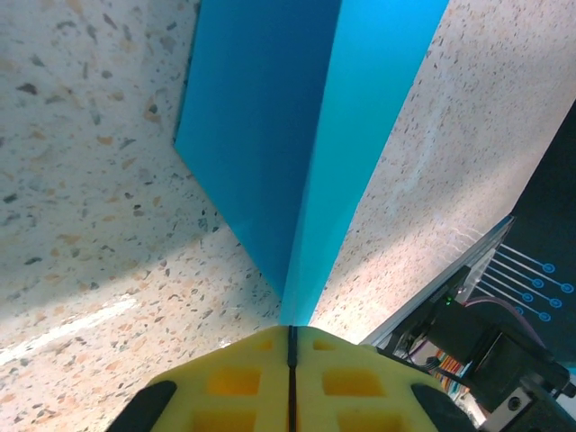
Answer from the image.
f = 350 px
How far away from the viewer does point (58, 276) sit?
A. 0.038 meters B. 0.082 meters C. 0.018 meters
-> B. 0.082 meters
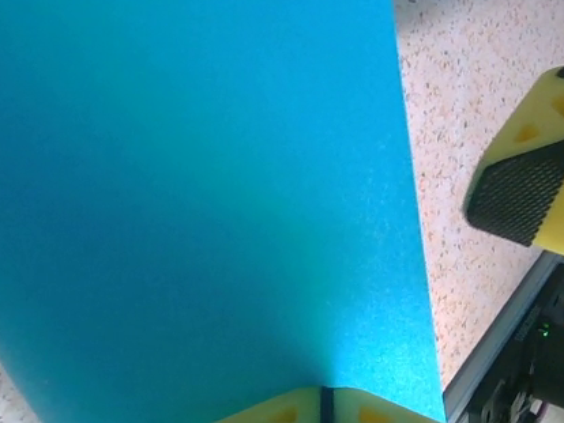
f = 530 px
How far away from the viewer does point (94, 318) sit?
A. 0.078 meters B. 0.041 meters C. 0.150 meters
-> A. 0.078 meters
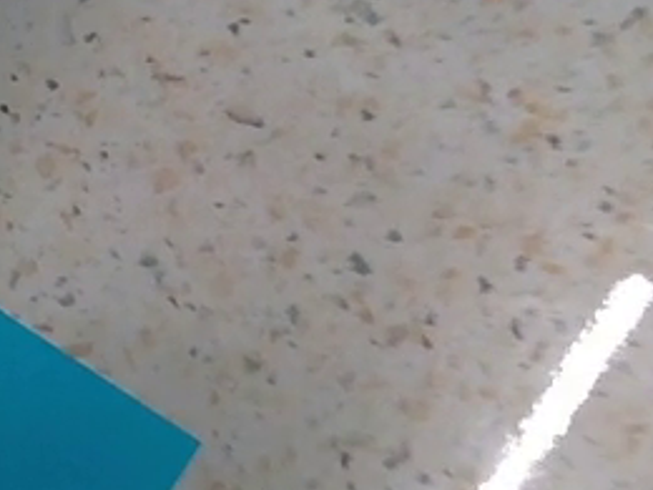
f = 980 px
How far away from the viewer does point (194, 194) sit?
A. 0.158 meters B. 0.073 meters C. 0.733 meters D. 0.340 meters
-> A. 0.158 meters
